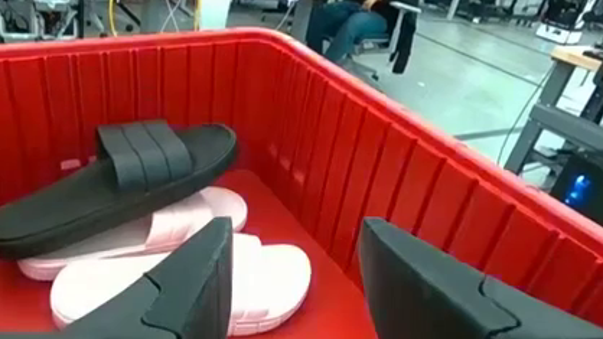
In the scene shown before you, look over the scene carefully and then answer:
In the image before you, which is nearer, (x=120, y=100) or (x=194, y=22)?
(x=120, y=100)

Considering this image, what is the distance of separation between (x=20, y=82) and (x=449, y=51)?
5.072m

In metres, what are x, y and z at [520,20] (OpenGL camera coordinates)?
(2.735, 1.885, -6.166)

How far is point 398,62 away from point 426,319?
3.694 metres

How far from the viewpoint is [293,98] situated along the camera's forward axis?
0.546 metres

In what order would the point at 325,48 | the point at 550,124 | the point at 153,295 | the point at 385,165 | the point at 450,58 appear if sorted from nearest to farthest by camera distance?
the point at 153,295, the point at 385,165, the point at 550,124, the point at 325,48, the point at 450,58

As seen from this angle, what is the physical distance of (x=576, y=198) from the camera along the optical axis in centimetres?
218.6

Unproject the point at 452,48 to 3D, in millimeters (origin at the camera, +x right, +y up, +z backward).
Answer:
(1595, 1304, -5174)

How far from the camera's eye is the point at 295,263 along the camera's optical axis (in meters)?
0.480

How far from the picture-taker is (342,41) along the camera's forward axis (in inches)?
123.11

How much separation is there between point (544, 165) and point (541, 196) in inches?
102.47

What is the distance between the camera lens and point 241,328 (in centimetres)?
42.8

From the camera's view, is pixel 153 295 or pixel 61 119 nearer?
pixel 153 295

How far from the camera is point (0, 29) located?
72.71 inches

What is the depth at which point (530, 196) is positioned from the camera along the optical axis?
341 mm

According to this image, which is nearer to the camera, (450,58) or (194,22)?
(194,22)

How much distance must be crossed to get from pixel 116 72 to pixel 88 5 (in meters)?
2.119

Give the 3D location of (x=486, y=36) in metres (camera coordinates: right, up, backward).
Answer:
(2.187, 1.589, -5.791)

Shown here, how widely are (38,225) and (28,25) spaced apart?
1.910 meters

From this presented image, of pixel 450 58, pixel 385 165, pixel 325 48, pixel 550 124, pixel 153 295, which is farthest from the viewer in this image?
pixel 450 58

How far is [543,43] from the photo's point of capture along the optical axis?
19.446 feet

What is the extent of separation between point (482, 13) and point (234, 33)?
6.396 meters

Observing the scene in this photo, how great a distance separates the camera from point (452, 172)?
383 mm
